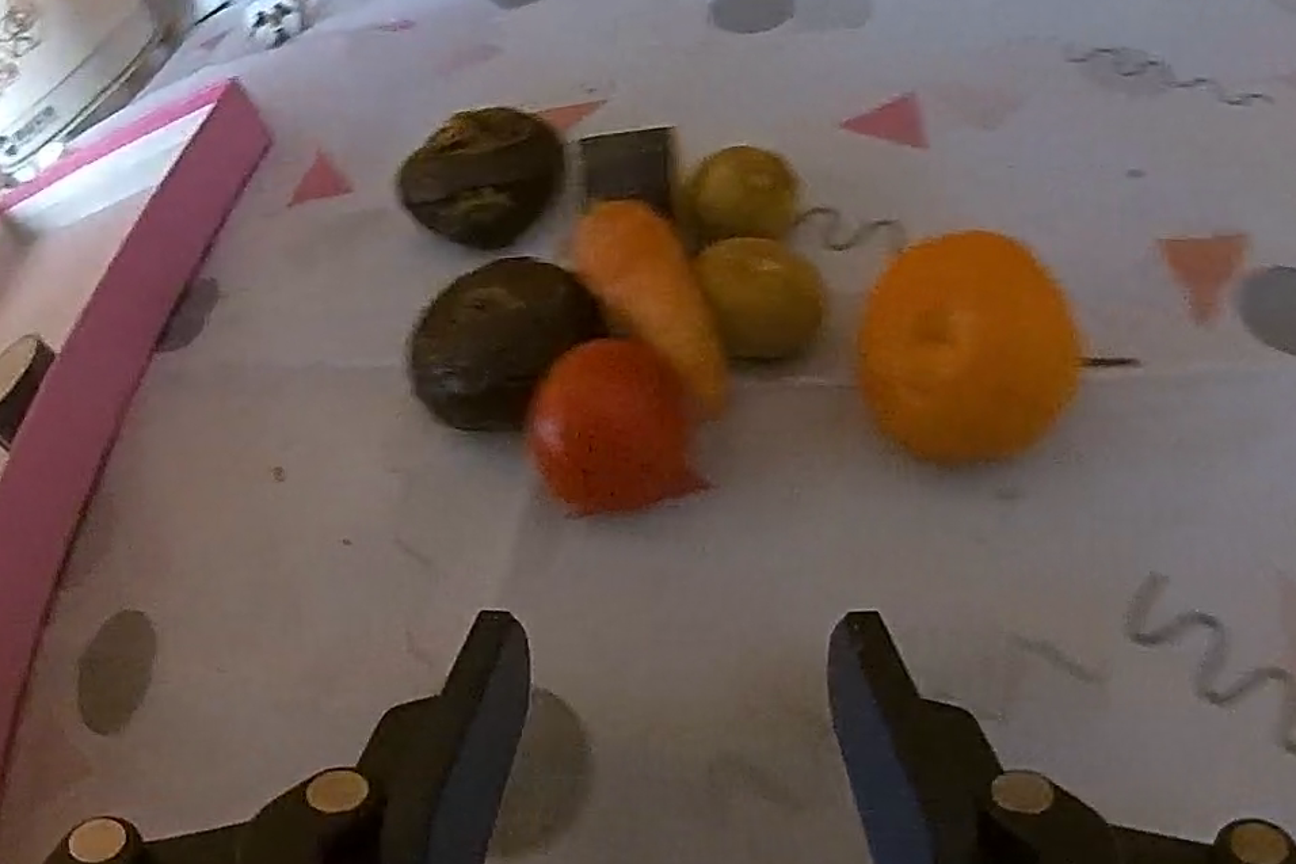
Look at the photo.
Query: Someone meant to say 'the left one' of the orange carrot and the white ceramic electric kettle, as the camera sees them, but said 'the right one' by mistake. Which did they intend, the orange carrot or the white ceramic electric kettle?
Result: the white ceramic electric kettle
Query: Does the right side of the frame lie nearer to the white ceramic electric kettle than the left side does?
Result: no
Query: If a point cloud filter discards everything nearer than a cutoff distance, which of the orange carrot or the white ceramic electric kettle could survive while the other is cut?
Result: the white ceramic electric kettle
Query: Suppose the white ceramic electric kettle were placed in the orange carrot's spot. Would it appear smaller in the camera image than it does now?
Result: no
